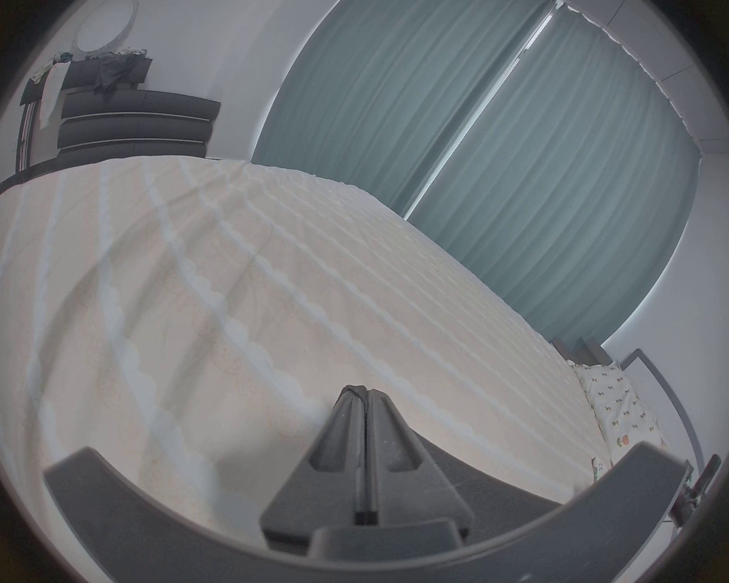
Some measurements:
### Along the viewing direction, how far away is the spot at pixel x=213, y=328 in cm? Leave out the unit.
12.4

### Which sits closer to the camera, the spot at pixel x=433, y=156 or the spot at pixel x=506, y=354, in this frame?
spot at pixel x=506, y=354

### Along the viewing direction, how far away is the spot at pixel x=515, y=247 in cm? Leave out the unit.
104.9

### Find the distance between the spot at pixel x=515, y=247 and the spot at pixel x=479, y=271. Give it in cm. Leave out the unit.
28.1

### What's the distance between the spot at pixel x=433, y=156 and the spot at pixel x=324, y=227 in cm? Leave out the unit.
110.6

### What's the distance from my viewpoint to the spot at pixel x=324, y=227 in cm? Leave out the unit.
36.5

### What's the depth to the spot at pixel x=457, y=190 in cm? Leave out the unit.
107.7

